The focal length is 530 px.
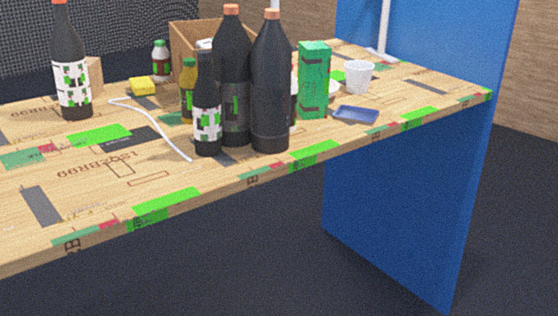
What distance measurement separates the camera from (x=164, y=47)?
1.550 meters

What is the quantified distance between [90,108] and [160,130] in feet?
0.687

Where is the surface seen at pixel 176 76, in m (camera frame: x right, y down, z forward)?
(-0.304, -0.241, 1.554)

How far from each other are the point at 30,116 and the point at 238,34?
0.611 metres

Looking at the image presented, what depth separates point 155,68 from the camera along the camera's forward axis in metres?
1.566

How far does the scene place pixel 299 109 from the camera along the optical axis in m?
1.369

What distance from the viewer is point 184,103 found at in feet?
4.218

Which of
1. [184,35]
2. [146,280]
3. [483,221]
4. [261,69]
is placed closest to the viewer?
[261,69]

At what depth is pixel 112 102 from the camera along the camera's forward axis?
4.623 feet

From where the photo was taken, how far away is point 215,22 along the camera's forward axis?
1.578 meters

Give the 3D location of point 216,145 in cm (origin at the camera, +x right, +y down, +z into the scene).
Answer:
(-13.7, -2.9, 115.1)

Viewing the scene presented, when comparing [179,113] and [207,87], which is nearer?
[207,87]

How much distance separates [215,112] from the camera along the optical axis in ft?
3.662

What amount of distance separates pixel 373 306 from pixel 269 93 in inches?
48.13

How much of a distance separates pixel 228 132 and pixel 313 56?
11.25 inches

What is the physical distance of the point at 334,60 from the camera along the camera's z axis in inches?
70.95

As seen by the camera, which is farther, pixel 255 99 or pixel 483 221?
pixel 483 221
